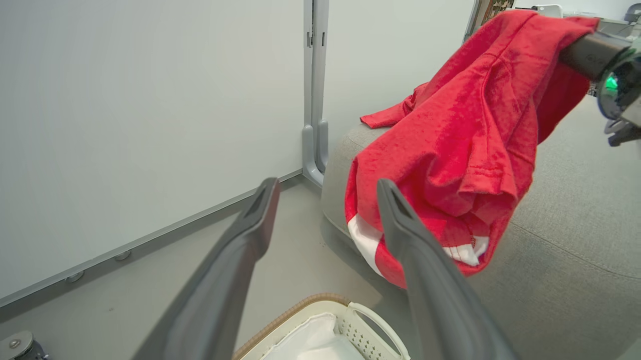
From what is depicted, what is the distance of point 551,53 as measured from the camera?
15.8cm

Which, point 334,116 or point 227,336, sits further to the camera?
point 334,116

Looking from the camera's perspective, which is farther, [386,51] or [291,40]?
[386,51]

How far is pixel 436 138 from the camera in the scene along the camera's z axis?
18.9 centimetres

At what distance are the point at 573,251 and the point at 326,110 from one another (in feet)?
2.325

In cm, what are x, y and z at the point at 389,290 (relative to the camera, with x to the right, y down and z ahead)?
(17.1, 25.4, 60.3)

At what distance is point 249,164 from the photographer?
725 mm

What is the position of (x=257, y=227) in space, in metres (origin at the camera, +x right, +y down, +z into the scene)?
(-0.022, 0.013, 0.084)

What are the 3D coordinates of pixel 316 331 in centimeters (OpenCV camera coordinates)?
(-1.0, 27.0, 45.3)

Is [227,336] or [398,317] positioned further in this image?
[398,317]

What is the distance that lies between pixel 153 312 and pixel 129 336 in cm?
5.9

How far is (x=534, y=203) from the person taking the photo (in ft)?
1.125

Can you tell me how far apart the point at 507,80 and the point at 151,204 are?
0.705 m

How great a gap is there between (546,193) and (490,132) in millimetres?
283

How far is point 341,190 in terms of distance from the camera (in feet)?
1.803

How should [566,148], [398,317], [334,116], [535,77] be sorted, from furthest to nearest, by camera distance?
[334,116]
[398,317]
[566,148]
[535,77]

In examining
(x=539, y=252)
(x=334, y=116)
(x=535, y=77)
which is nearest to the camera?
(x=535, y=77)

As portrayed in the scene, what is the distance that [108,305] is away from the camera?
0.526m

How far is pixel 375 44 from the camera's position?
0.826 meters

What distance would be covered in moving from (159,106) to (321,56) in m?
0.456

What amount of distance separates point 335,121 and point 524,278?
2.328 feet

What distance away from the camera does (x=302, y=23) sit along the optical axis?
625 mm

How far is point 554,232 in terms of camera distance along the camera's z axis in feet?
1.038
